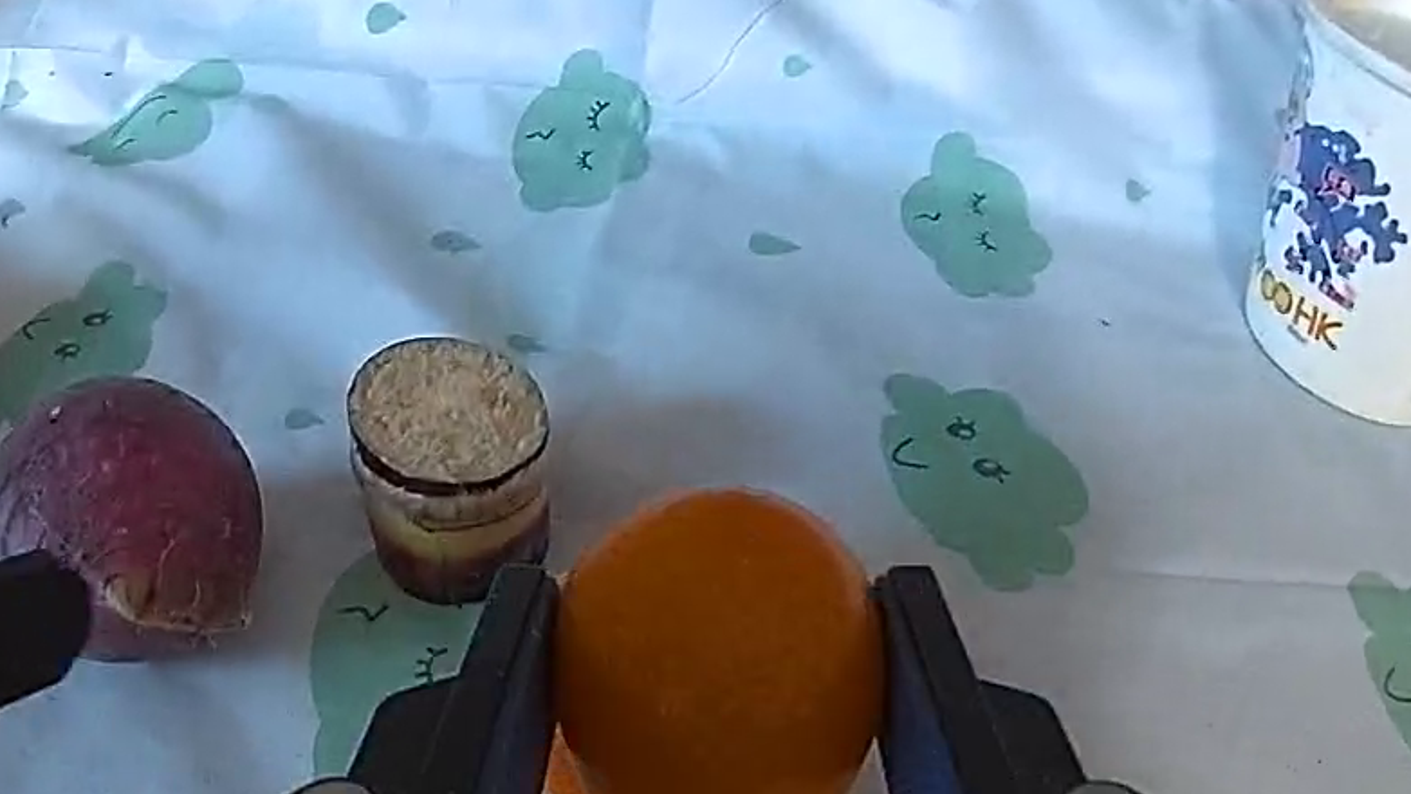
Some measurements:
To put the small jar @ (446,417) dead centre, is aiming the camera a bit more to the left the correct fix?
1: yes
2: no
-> 1: yes
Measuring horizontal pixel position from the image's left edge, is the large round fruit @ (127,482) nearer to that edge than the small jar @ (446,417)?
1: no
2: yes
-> 2: yes
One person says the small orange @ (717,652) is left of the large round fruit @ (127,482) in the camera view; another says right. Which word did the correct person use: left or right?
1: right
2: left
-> 1: right
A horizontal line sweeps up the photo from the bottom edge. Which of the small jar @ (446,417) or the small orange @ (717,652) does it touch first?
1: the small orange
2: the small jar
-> 1: the small orange
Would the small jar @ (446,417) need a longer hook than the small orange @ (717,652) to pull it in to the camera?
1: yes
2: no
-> 1: yes
